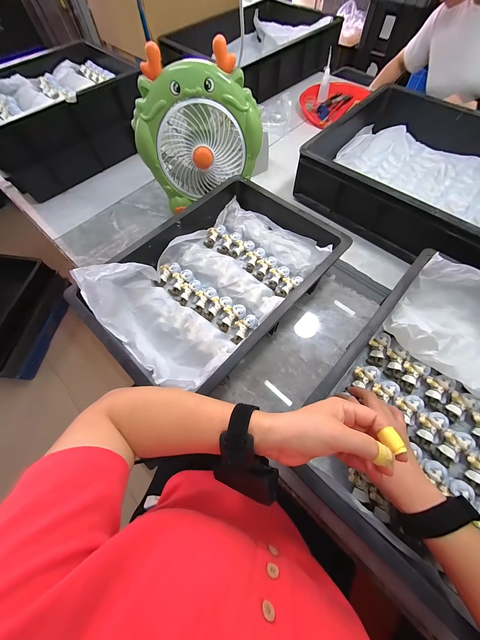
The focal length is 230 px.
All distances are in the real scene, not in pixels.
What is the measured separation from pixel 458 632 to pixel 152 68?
2.607 ft

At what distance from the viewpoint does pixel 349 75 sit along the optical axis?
1162 mm

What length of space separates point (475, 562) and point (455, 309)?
0.36 meters

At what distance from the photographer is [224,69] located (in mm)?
389

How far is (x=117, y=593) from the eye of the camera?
0.16 meters

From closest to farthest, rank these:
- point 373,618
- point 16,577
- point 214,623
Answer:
1. point 16,577
2. point 214,623
3. point 373,618

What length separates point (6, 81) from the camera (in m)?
0.62

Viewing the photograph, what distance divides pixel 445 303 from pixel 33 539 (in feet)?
1.99

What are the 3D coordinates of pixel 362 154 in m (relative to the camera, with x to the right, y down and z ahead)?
(0.332, -0.451, 0.620)

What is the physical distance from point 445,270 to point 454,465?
30.3cm

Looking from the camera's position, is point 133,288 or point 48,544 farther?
point 133,288

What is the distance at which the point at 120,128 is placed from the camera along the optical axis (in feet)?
2.02

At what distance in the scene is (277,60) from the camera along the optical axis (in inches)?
29.05

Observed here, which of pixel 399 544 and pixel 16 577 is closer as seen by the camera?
pixel 16 577

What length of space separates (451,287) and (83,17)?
1.41 metres

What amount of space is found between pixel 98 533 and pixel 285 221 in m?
0.54

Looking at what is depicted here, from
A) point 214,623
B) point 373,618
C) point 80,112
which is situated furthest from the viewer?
point 80,112

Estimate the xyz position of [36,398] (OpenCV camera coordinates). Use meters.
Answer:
(-1.380, 0.528, 1.543)

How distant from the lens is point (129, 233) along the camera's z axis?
58.4 cm

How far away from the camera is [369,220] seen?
1.716 feet

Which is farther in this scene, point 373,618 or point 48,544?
point 373,618

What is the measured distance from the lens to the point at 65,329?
1.55 m

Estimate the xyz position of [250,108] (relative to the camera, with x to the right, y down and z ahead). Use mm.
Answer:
(20, -397, 429)
